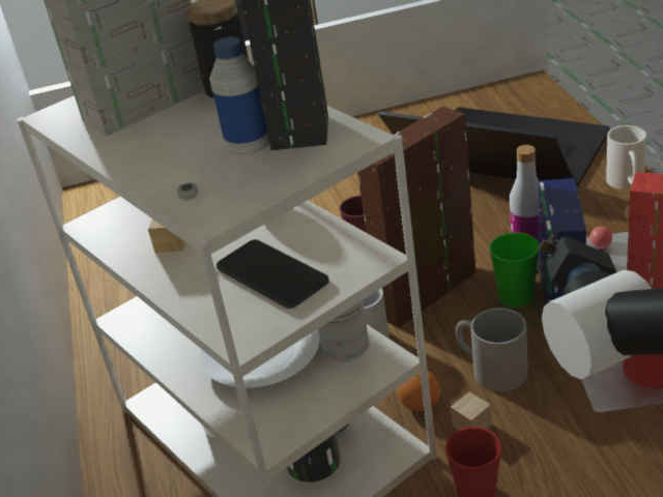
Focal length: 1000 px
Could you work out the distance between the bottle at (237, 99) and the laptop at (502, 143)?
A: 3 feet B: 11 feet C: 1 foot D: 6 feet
A
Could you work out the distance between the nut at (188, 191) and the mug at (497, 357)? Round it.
2 feet
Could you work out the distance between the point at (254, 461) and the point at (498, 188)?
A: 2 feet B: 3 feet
B
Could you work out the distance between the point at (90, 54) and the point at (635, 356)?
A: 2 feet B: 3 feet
B
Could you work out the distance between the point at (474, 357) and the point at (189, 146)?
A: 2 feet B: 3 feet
A
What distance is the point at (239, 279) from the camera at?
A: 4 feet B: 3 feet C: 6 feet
A
